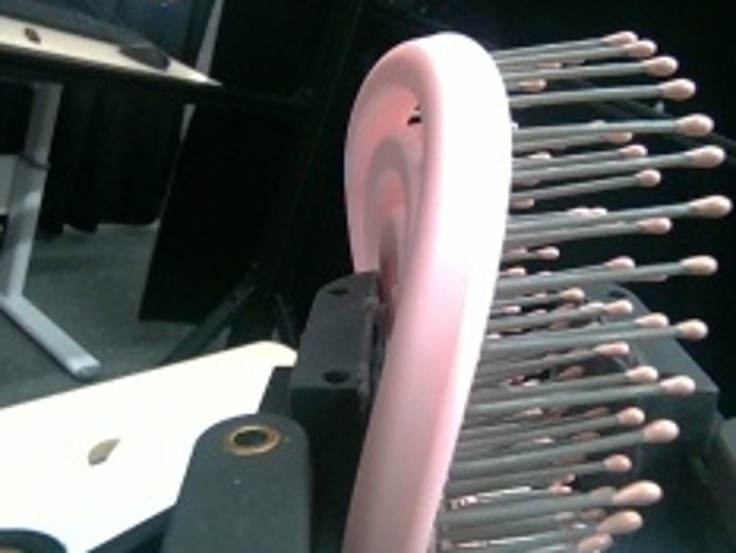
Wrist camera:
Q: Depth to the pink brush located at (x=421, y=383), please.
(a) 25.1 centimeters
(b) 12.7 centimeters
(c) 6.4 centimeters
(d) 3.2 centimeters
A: (c) 6.4 centimeters
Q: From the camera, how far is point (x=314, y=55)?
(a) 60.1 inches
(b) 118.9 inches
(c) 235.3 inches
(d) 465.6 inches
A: (a) 60.1 inches
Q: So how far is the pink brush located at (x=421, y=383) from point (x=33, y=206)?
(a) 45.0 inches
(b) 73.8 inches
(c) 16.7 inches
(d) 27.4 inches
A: (b) 73.8 inches
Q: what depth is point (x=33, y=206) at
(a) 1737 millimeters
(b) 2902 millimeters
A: (a) 1737 millimeters
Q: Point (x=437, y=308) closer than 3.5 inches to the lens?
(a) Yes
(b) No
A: (a) Yes
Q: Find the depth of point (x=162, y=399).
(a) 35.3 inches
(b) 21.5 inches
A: (b) 21.5 inches
